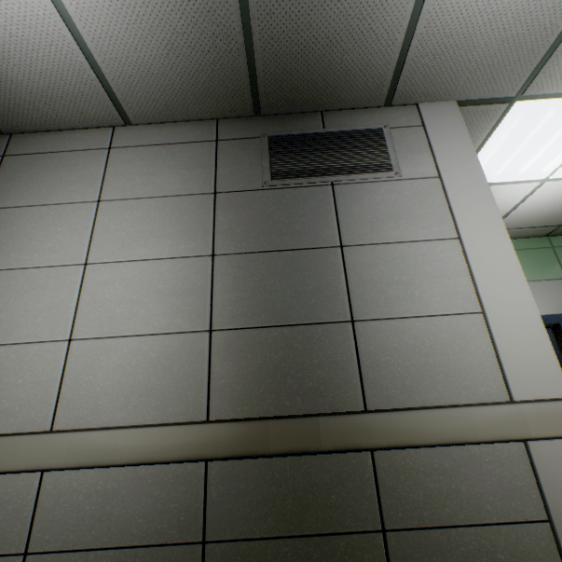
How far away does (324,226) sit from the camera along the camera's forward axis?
1949mm

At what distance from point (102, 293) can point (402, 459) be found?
1.90m

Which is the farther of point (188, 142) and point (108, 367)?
point (188, 142)

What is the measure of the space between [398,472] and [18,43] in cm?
318

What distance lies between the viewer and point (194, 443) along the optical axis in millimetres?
1450

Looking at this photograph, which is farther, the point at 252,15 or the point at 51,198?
the point at 51,198

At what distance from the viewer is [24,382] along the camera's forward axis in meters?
1.64

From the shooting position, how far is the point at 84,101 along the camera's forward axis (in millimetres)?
2160

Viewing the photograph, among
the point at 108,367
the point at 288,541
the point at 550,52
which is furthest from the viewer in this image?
the point at 550,52

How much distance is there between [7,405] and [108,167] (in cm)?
164

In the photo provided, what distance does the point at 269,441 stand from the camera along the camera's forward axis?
144 centimetres

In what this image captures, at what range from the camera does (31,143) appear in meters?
2.34

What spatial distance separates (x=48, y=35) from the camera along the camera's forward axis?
1.79 meters

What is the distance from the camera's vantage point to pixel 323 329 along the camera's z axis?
5.53ft

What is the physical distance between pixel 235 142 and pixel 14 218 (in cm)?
162

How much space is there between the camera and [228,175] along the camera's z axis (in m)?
2.14

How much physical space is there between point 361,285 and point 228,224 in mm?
942

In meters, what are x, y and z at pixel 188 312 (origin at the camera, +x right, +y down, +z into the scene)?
(-0.54, 0.19, 1.76)

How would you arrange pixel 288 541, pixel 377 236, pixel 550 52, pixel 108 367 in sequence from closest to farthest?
pixel 288 541
pixel 108 367
pixel 377 236
pixel 550 52

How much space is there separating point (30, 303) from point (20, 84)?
1.48 meters

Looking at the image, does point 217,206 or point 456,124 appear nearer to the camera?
point 217,206

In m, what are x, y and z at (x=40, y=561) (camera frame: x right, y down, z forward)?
(-1.09, 1.27, 1.33)

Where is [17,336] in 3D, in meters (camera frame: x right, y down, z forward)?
(-1.54, 0.33, 1.74)
